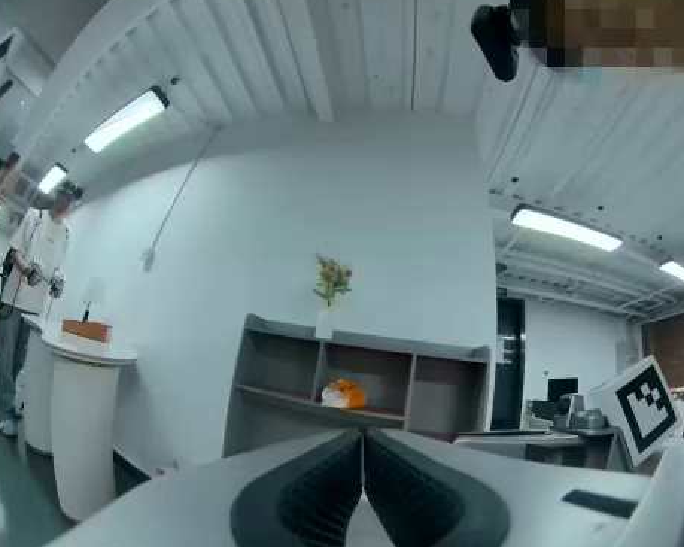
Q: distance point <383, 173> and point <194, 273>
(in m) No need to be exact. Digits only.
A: 1.18
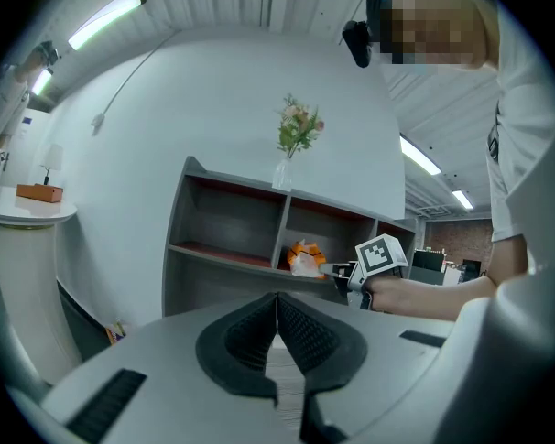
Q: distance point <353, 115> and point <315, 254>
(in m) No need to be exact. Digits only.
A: 0.75
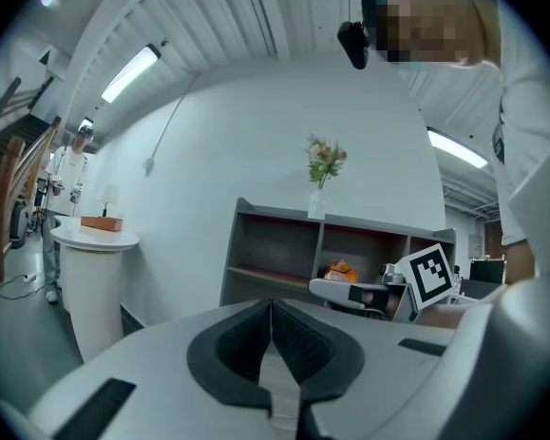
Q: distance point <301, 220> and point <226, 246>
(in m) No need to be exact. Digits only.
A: 0.40
